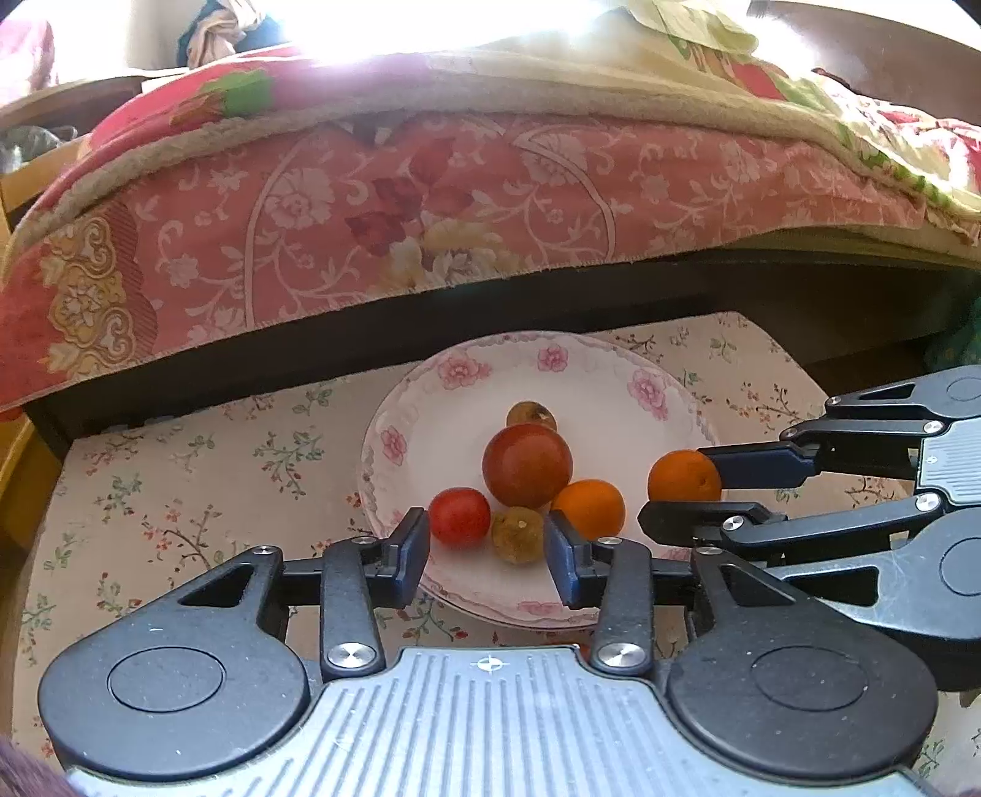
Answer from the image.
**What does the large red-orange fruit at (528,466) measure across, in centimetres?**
I'd say 4 cm.

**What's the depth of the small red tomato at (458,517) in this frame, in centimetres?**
The depth is 20 cm.

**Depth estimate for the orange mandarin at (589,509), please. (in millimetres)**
I'd estimate 194 mm.

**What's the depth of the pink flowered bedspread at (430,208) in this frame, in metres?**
The camera is 0.26 m from the pink flowered bedspread at (430,208).

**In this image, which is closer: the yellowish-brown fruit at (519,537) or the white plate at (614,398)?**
Should be the yellowish-brown fruit.

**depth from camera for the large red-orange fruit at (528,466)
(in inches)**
Approximately 8 in.

